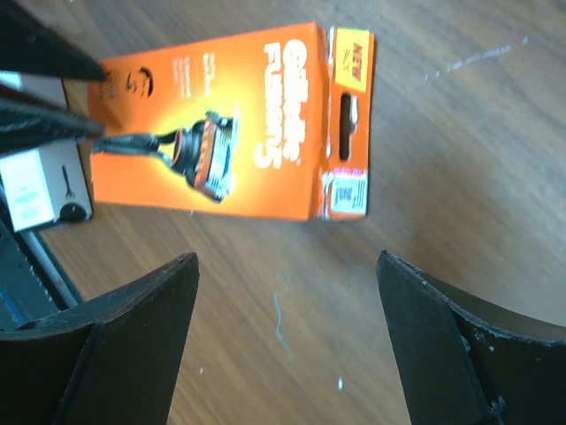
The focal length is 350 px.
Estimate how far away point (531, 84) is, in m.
0.16
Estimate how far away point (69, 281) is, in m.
0.33
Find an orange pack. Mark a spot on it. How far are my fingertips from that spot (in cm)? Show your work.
Where the fingertips would meet: at (286, 260), depth ≈ 14.9 cm
Orange pack: at (225, 126), depth ≈ 20.3 cm
Ahead = object depth - fingertip depth = 20.3 - 14.9 = 5.4 cm
Right of the fingertips ≈ -3.6 cm
Down from the fingertips ≈ -7.1 cm
Total distance = sqrt(ahead^2 + right^2 + down^2) = sqrt(5.4^2 + (-3.6)^2 + (-7.1)^2) = 9.6 cm
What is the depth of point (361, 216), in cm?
19.3
